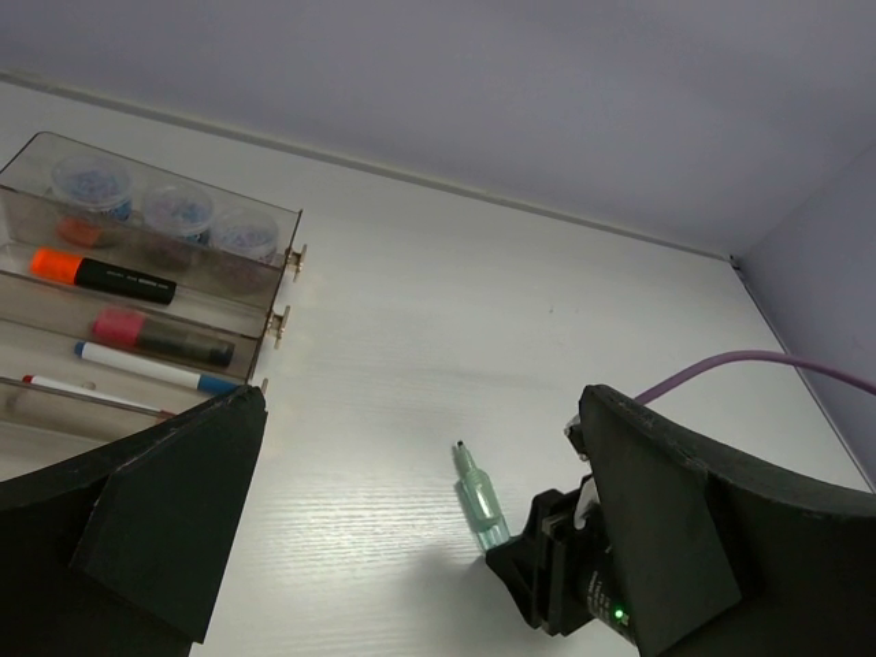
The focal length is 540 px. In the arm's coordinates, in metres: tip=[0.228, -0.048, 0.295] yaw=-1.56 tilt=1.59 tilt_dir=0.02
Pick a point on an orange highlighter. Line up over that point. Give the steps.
Orange highlighter: at (52, 266)
Going straight down, the gripper lands at: (268, 622)
Gap right in the image ≈ -0.220 m
Gap up in the image ≈ 0.230 m
Image right, in the arm's axes = (cos(yaw), sin(yaw)) = (cos(-1.56), sin(-1.56)) = (0.011, -1.000)
Image up, in the arm's axes = (-sin(yaw), cos(yaw)) = (1.000, 0.011)
Move = gap right × image right + gap up × image up = -0.220 × (0.011, -1.000) + 0.230 × (1.000, 0.011) = (0.228, 0.223) m
Goal = tip + move = (0.228, -0.048) + (0.228, 0.223) = (0.456, 0.175) m
Distance to move = √(0.228² + 0.223²) = 0.319 m
Lined up before moving (within 0.02 m)? 0.319 ≥ 0.02, so no
